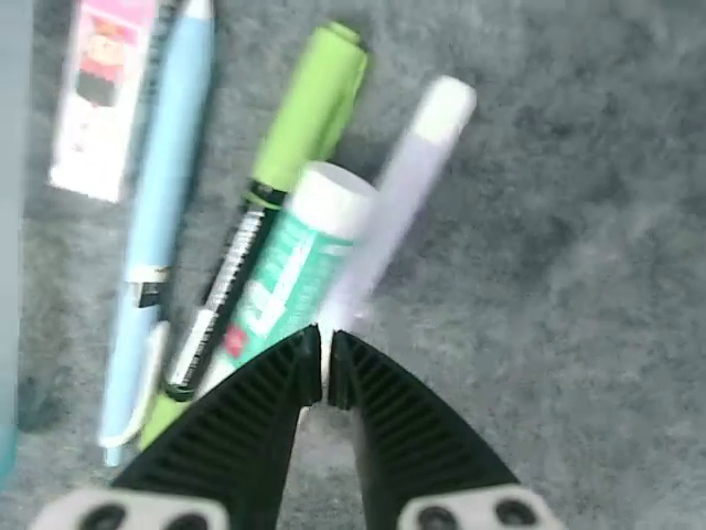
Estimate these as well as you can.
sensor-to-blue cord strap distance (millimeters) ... Can't see any blue cord strap
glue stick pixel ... <299, 260>
